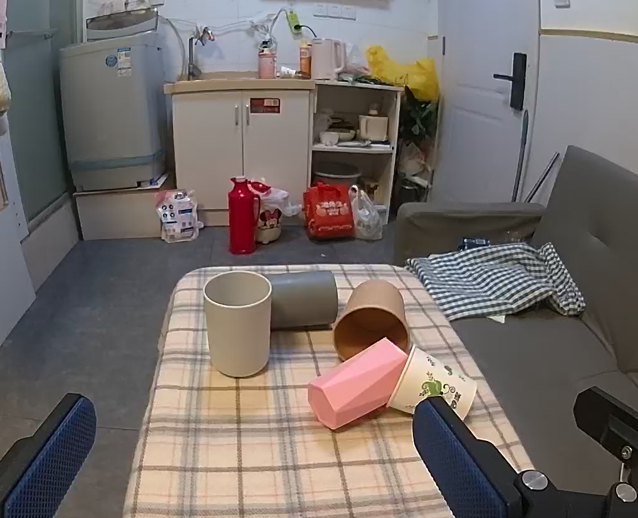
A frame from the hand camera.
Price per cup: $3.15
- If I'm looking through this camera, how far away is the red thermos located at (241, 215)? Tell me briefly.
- Somewhere near 1.730 metres.
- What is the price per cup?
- $3.15
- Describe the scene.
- A table with a plaid cloth holds several cups, some standing and some lying on their sides. A sofa with a checked cloth on it is to the right. Behind are a washing machine, a counter with cabinet doors and shelves, bags on the floor and a white door.
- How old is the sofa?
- The photo can't show how old the sofa is.
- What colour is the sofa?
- Dark grey
